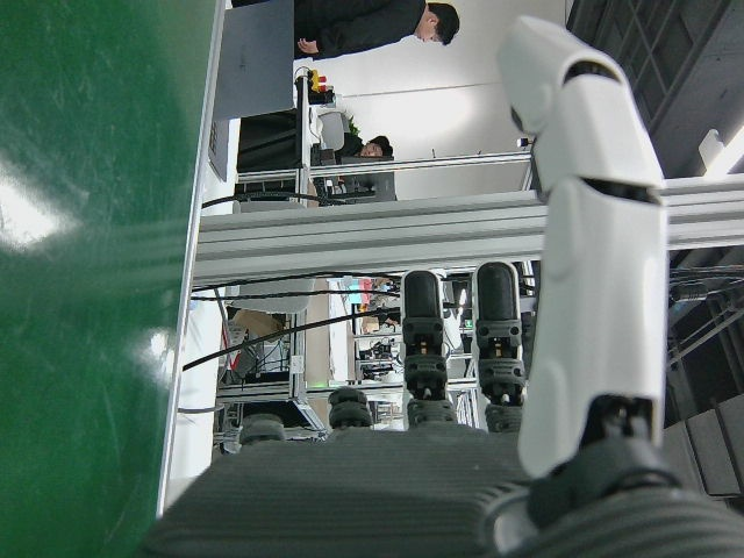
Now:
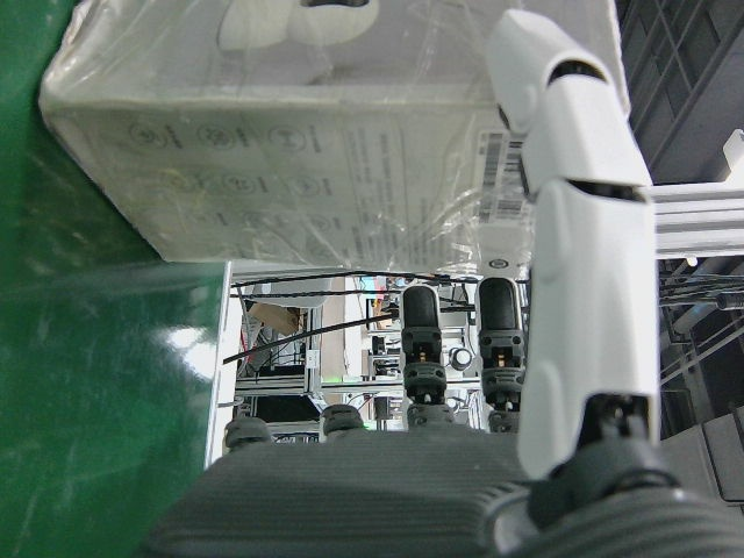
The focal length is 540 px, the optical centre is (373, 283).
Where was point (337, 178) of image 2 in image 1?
moved
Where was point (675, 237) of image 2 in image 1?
hidden
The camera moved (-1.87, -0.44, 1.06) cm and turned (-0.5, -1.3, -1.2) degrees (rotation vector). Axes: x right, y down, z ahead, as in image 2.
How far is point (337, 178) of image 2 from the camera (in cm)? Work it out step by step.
In image 1: it moved, so can't triangulate
Estimated depth: about 15.3 cm
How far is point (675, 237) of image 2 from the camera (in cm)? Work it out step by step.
In image 1: hidden, so can't triangulate
Estimated depth: about 45.5 cm
